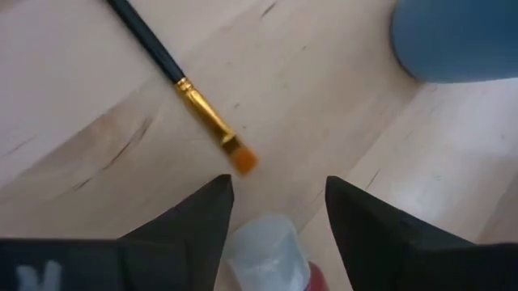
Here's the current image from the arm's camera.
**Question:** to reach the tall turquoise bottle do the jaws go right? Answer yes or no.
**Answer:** Yes

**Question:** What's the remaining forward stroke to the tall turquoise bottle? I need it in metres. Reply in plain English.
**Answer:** Close to 0.020 meters.

